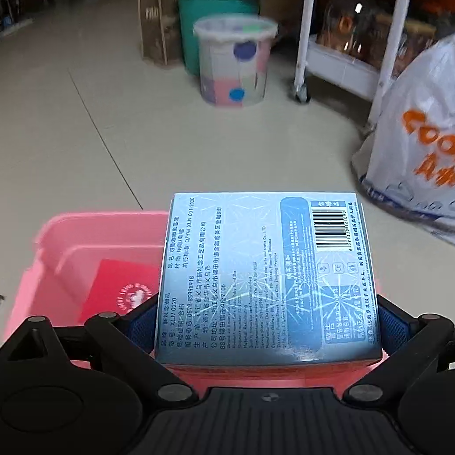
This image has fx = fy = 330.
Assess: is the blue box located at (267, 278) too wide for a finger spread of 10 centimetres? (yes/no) no
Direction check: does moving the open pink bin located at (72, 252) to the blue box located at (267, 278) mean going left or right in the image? right
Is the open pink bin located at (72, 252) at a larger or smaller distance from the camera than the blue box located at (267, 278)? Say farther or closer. farther
